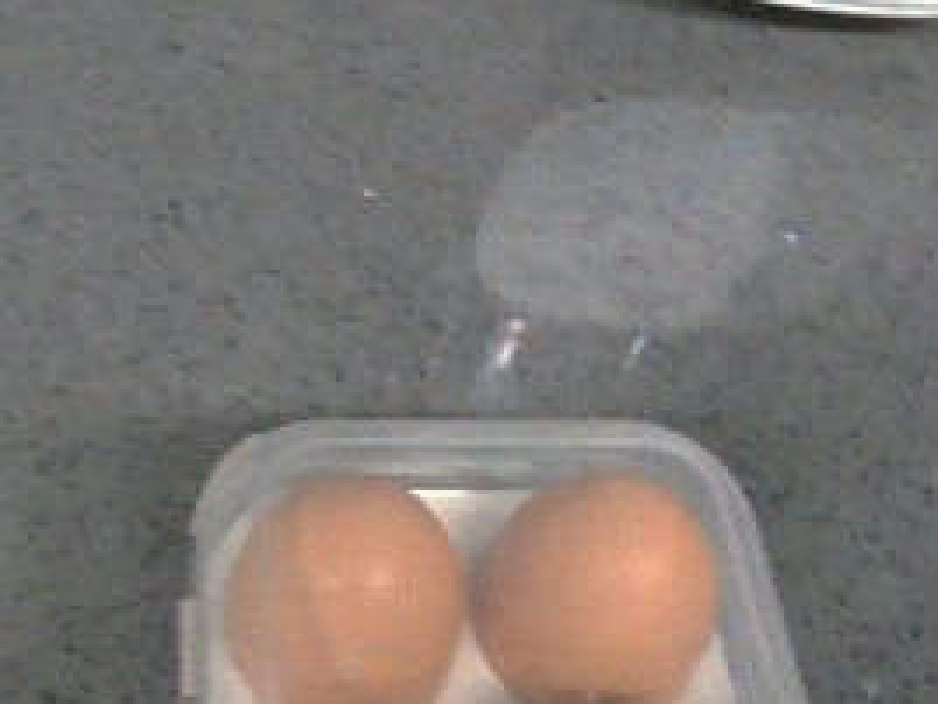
The width of the top egg at (596, 583) is 1.7 inches.
The top egg at (596, 583) has a depth from the camera of 9.4 inches.
